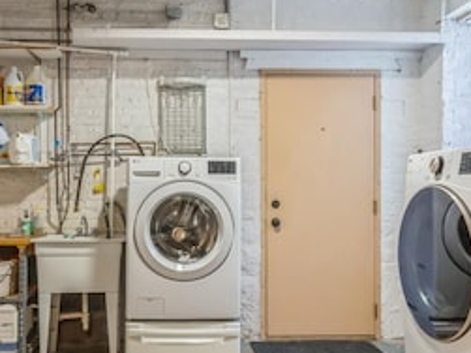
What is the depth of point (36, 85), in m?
3.466
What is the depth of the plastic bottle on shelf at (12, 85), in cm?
342.8
